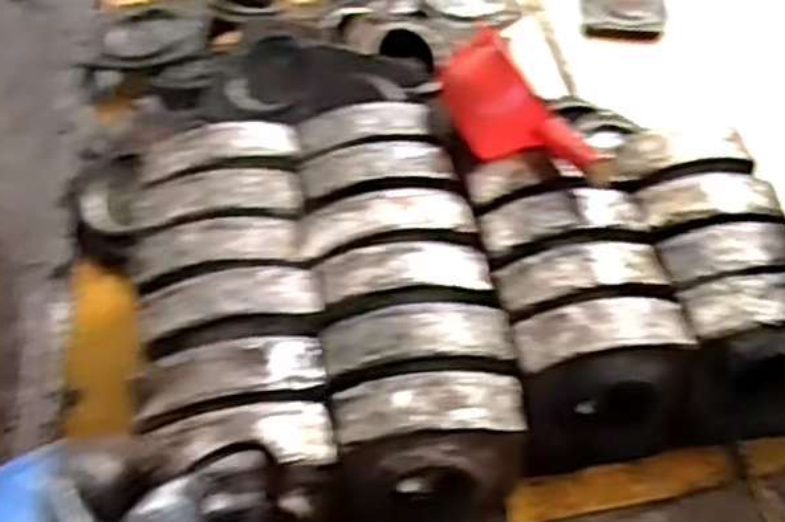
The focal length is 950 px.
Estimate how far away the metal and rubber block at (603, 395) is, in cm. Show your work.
Edge pixels: (515, 347), (694, 347)
True size ≈ 17.0 cm
Size in pixels = 694 - 515 = 179 px
Distance from the camera = focal length · true size / size in pixels = 950 · 17.0 / 179 = 90.2 cm
